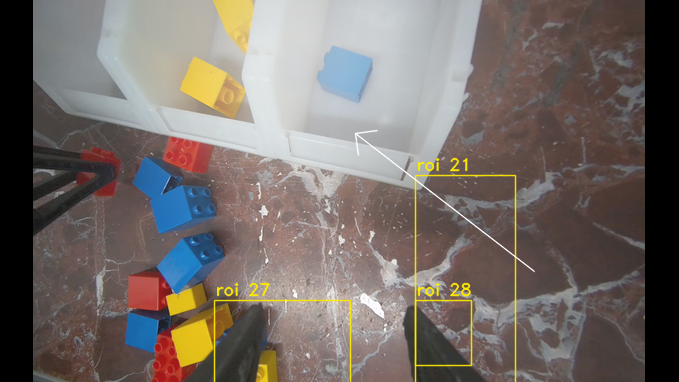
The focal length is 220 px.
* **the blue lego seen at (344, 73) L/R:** right
